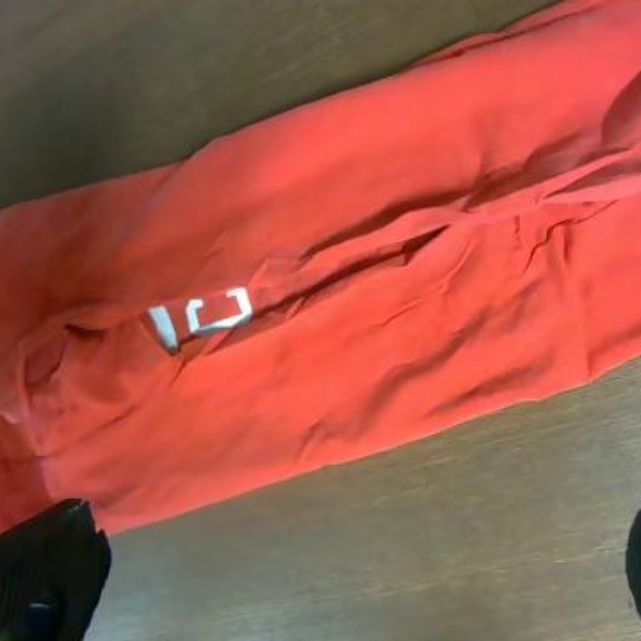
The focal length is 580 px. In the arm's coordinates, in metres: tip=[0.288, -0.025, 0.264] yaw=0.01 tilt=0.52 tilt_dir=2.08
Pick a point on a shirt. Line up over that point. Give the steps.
Shirt: pixel (369, 305)
Where the gripper would land: (484, 387)
Gap right in the picture ≈ -0.074 m
Gap up in the picture ≈ 0.051 m
Picture right, in the arm's axes = (cos(yaw), sin(yaw)) = (cos(0.01), sin(0.01)) = (1.000, 0.010)
Picture up, in the arm's axes = (-sin(yaw), cos(yaw)) = (-0.010, 1.000)
Move = gap right × picture right + gap up × picture up = -0.074 × (1.000, 0.010) + 0.051 × (-0.010, 1.000) = (-0.075, 0.050) m
New position = tip + move = (0.288, -0.025) + (-0.075, 0.050) = (0.213, 0.025) m
Distance to move = √((-0.075)² + 0.050²) = 0.090 m
Lined up before the move (within 0.02 m)? 0.090 ≥ 0.02, so no
